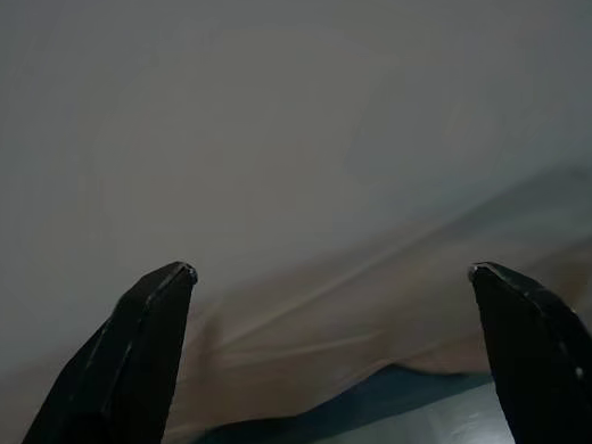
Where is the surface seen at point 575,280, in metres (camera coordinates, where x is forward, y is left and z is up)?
(0.220, -0.134, -0.028)

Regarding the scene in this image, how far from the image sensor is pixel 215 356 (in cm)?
22.5

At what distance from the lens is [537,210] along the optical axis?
0.669 ft

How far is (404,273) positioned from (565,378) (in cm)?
13.6

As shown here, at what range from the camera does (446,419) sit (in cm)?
58.1

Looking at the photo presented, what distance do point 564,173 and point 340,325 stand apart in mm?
124

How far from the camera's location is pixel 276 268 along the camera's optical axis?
0.215m

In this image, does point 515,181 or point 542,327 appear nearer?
point 542,327

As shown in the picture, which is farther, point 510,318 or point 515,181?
point 515,181

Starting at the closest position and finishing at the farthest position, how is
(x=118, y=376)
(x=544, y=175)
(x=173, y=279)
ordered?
1. (x=118, y=376)
2. (x=173, y=279)
3. (x=544, y=175)

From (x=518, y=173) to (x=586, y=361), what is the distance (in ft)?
0.511

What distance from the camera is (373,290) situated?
0.700 feet

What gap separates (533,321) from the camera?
3.29 inches

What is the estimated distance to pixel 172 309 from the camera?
0.096 metres

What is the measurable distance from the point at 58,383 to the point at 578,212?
21.1cm

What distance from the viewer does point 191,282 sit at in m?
0.111

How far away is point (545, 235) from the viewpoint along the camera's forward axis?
205 mm

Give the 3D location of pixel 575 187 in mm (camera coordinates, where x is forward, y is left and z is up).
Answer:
(205, -125, 15)

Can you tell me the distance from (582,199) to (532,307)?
0.484ft

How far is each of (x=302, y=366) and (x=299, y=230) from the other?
78 millimetres

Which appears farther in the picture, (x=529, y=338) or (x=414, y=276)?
(x=414, y=276)

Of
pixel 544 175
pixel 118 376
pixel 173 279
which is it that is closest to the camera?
pixel 118 376

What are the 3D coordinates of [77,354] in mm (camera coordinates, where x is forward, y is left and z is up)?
(75, 35, -21)
